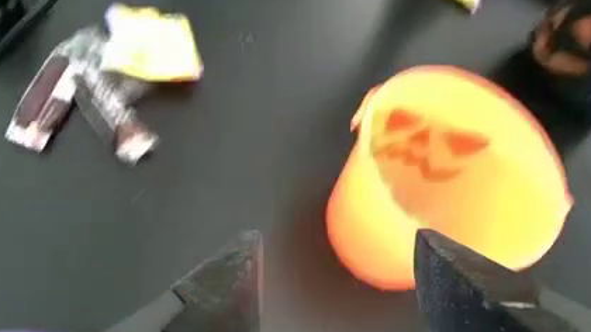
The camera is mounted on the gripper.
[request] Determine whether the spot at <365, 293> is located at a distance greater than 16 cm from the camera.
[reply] Yes.
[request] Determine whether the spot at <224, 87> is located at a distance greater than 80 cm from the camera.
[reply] No.
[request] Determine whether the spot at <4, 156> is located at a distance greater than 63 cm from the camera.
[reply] No.
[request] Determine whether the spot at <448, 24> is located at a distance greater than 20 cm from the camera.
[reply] Yes.
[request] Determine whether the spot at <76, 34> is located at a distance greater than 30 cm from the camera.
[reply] Yes.
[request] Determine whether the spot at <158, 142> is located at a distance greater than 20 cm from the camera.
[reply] Yes.
